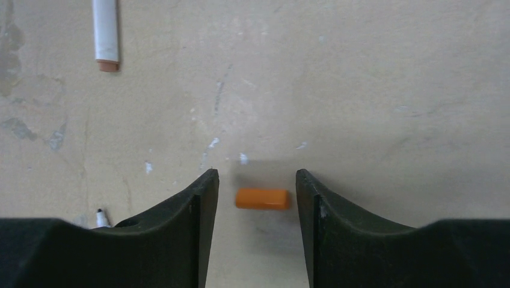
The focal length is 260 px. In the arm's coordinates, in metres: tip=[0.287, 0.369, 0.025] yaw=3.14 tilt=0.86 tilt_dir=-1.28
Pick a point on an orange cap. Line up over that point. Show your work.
Orange cap: pixel (254, 198)
Spot straight below the gripper: (262, 172)
Gap right in the picture: about -0.004 m
Gap up in the picture: about -0.015 m
Picture right, in the arm's axes = (cos(yaw), sin(yaw)) = (cos(3.14), sin(3.14)) = (-1.000, 0.002)
Picture up, in the arm's axes = (-sin(yaw), cos(yaw)) = (-0.002, -1.000)
Move = gap right * picture right + gap up * picture up = -0.004 * (-1.000, 0.002) + (-0.015) * (-0.002, -1.000) = (0.004, 0.015) m
Target = tip + move = (0.287, 0.369) + (0.004, 0.015) = (0.291, 0.384) m
Length of the move = sqrt(0.004^2 + 0.015^2) = 0.016 m
Lined up already (within 0.02 m)? 0.016 < 0.02, so yes
